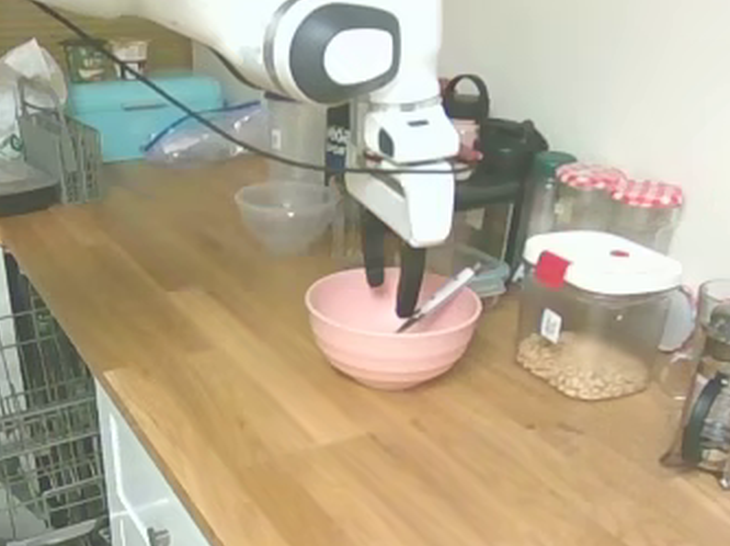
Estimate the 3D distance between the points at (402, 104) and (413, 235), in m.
0.123
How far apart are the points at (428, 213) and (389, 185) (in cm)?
7.3
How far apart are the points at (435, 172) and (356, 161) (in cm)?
16.3
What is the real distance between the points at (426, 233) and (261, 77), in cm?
21.3
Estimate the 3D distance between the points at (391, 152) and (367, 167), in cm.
11.7
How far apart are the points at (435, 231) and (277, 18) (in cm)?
23.9
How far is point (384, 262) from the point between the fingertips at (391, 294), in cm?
4.7
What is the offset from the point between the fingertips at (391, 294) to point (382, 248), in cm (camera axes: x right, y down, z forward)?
-0.8, -5.4, 1.4
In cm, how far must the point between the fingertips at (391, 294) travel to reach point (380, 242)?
6.2
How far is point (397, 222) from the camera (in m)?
0.833
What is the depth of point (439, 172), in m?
0.782
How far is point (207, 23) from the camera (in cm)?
78.4
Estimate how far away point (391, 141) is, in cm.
77.8
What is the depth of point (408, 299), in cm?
88.8
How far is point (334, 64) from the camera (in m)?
0.727
